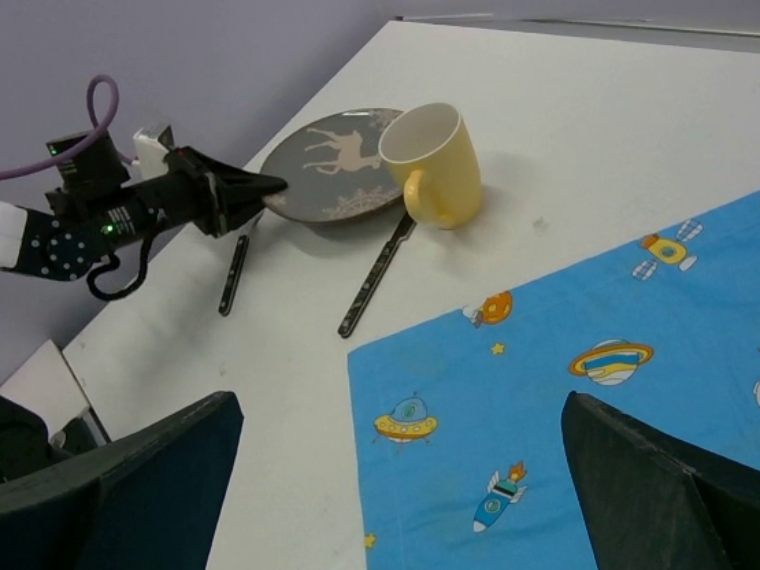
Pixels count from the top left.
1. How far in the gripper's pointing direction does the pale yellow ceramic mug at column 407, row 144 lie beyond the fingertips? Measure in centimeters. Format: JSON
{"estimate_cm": 38.1}
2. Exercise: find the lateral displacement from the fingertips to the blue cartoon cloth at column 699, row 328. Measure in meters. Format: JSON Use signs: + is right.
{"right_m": 0.214}
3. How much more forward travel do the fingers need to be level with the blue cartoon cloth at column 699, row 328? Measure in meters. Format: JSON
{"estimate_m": 0.171}
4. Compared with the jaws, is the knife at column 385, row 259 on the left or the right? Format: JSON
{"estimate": "left"}
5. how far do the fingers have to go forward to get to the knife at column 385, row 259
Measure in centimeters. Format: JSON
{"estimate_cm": 33.3}
